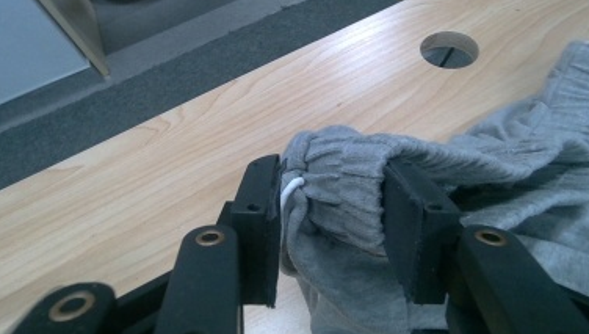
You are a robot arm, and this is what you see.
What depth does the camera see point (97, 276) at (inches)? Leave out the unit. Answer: 9.2
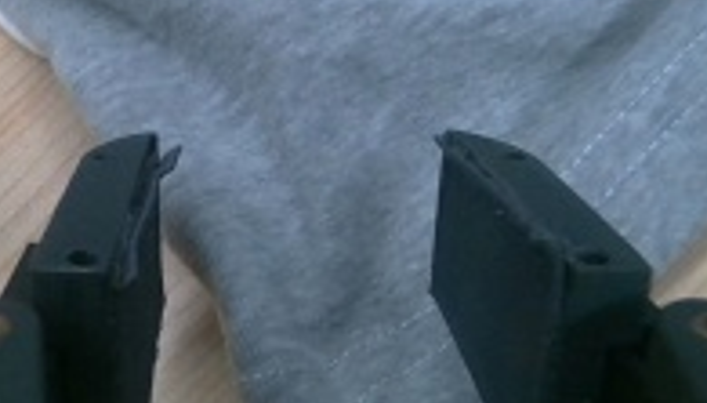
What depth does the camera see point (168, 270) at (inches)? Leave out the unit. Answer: 4.4
